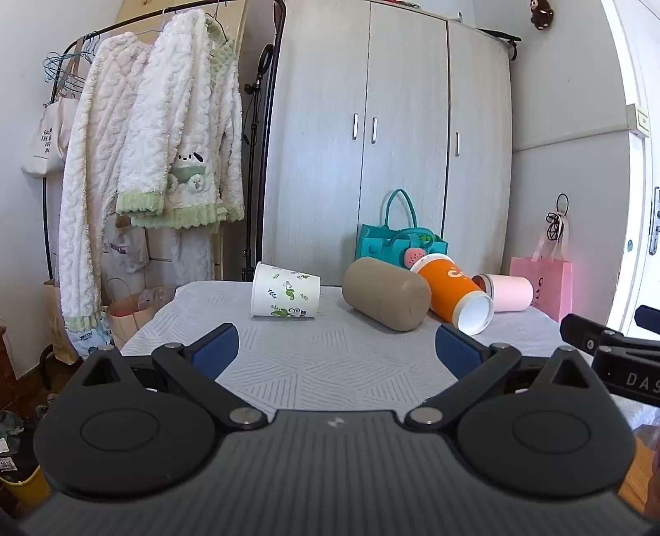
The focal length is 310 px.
I want to know how far the spot at x=462, y=338 is from the camera.
A. 16.9 cm B. 25.8 cm C. 7.3 cm D. 11.1 cm
Answer:
D. 11.1 cm
Work out how far the spot at x=478, y=160 is from the camera's viewpoint.
A. 114.0 cm B. 31.8 cm C. 60.2 cm
Answer:
A. 114.0 cm
How far off is the spot at x=232, y=52 from whoever took this picture?
A. 81.9 cm B. 51.5 cm
Answer:
A. 81.9 cm
